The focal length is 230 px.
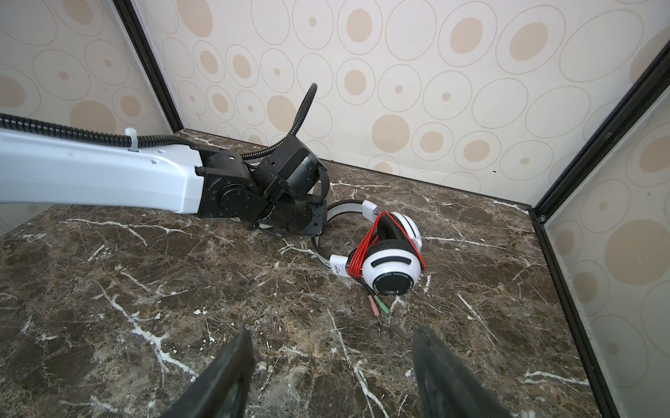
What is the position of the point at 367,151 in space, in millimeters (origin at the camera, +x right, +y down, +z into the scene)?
(99, -152, 704)

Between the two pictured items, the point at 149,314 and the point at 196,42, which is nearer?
the point at 149,314

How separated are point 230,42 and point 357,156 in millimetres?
458

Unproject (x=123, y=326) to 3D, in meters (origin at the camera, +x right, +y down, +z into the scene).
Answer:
(-0.342, 0.183, 0.380)

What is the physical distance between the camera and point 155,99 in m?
0.798

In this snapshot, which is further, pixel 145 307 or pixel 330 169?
pixel 330 169

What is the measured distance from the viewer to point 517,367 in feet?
1.151

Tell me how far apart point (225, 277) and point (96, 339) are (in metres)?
0.195

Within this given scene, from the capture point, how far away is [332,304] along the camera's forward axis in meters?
0.411

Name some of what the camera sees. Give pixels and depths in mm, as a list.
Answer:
- white-and-black headphones (392,267): 364 mm

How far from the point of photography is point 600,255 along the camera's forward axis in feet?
1.476

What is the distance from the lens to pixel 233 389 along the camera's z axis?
7.8 cm

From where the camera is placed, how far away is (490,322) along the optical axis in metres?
0.396

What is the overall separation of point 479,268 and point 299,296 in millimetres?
357

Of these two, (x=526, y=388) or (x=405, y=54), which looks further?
(x=405, y=54)

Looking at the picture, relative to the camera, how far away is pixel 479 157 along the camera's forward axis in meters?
0.607

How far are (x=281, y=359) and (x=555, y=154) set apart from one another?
0.702 metres

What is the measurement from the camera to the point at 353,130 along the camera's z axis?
0.680 metres
